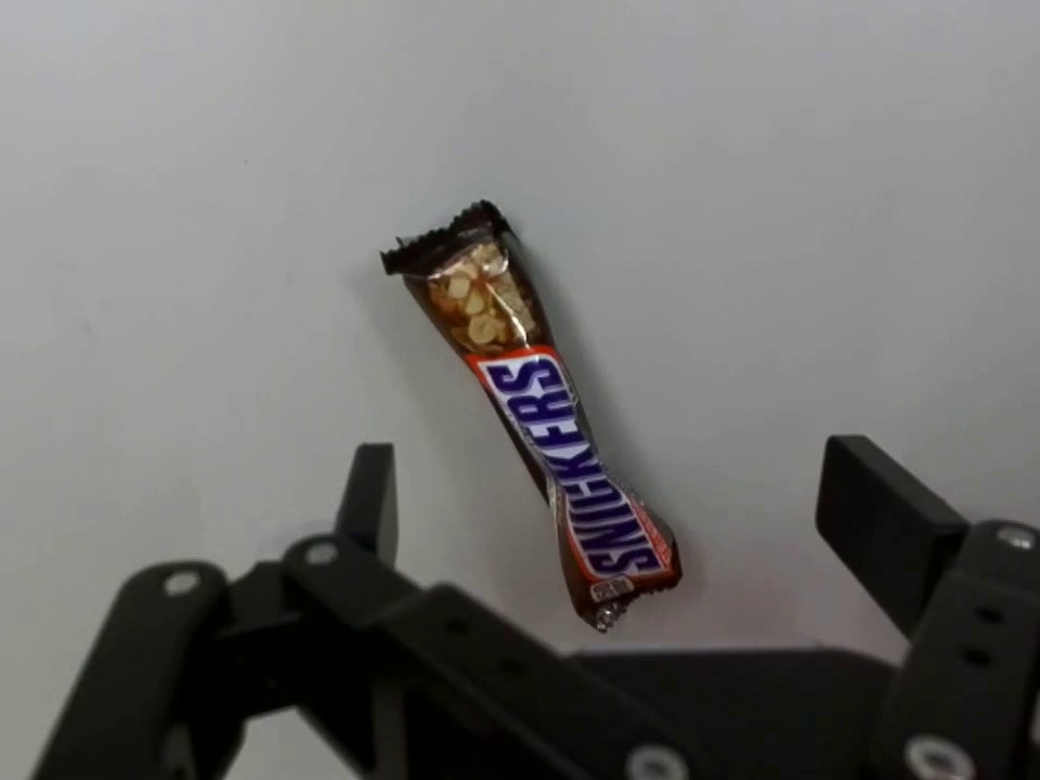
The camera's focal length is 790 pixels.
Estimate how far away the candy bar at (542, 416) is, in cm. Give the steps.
Actual span ≈ 12.0 cm
Edge pixels: (437, 228), (642, 595)
Span in the image = √((642 - 437)² + (595 - 228)²) = 420 px
Depth = focal length · actual span / span in the image = 790 · 12.0 / 420 = 22.6 cm
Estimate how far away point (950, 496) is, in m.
0.251
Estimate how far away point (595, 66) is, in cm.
21.2
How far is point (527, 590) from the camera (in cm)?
26.5
